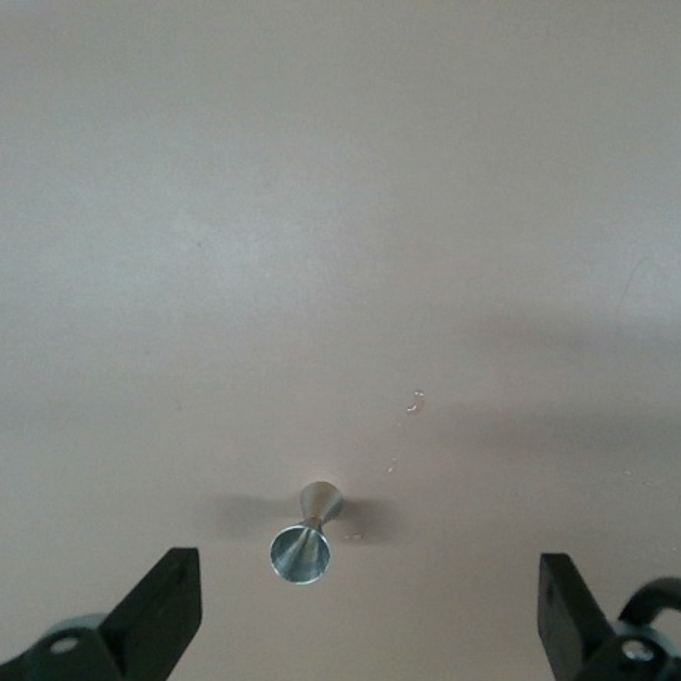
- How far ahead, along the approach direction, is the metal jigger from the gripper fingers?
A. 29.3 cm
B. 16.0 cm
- A
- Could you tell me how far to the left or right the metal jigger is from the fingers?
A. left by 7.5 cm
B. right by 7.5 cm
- A
